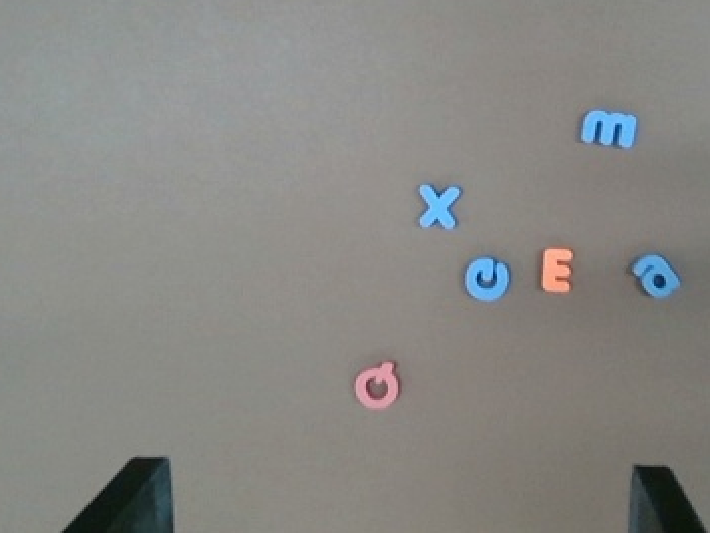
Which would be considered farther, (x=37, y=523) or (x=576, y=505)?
(x=37, y=523)

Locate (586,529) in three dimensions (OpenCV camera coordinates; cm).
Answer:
(18.4, 20.9, 61.6)

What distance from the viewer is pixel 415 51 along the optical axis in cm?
56.0

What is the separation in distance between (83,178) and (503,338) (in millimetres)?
341

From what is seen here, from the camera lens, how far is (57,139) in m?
0.61

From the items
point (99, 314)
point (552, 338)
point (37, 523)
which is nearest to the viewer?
point (552, 338)

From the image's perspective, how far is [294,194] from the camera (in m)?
0.59

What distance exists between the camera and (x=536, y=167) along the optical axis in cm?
56.5

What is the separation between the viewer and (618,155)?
1.822 feet

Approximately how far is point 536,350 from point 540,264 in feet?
0.22

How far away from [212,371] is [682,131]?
40.2 centimetres

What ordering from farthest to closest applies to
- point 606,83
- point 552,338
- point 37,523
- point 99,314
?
1. point 37,523
2. point 99,314
3. point 552,338
4. point 606,83

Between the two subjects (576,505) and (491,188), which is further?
(576,505)

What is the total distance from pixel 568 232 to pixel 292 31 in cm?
25.2

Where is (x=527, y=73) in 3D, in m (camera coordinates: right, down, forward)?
(0.127, -0.142, 0.553)

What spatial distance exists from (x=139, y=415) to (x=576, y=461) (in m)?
0.34

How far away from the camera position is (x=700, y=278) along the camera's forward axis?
22.25 inches

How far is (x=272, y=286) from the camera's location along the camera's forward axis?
60.9 cm

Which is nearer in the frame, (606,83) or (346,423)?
(606,83)

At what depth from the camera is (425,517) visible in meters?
0.63

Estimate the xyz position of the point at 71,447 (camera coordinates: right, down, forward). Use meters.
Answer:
(-0.221, 0.141, 0.656)

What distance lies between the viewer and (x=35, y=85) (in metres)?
0.60

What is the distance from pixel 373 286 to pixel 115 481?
45.7cm
